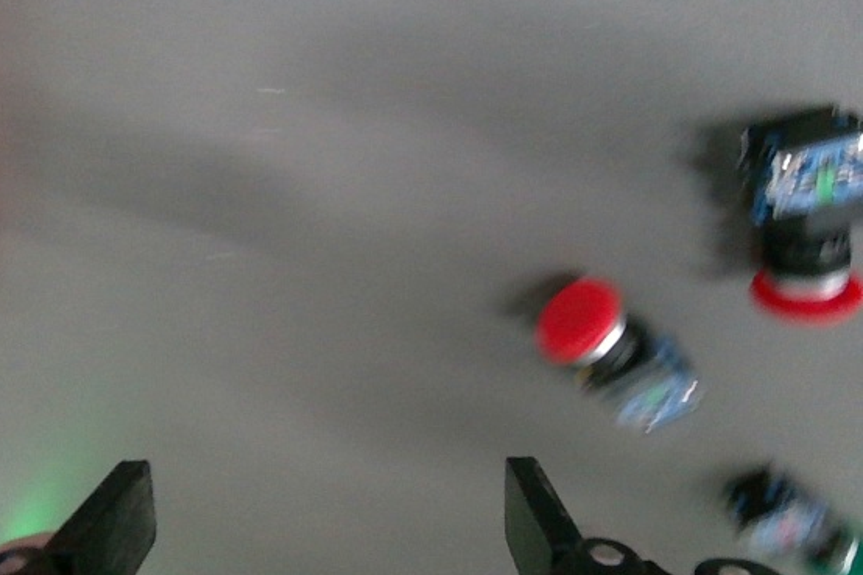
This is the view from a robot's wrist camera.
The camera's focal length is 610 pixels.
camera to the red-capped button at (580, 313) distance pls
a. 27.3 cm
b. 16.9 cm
a.
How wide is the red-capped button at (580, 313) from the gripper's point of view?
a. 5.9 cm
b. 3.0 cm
b.
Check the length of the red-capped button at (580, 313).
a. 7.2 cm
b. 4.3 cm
b.
